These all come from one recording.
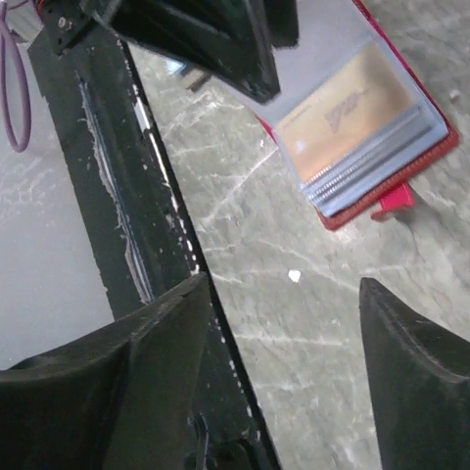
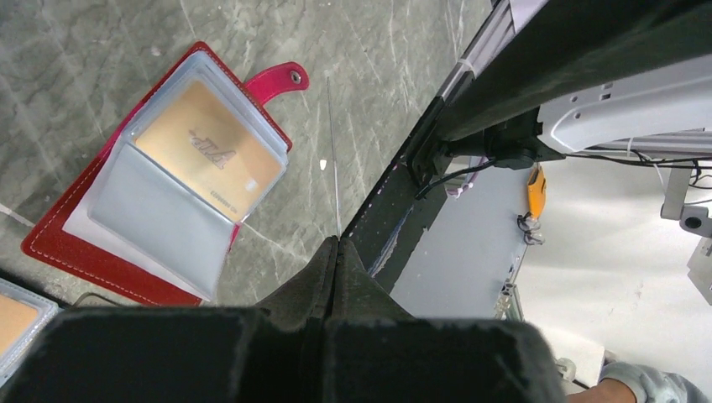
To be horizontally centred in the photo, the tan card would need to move right.
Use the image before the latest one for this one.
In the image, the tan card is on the right.
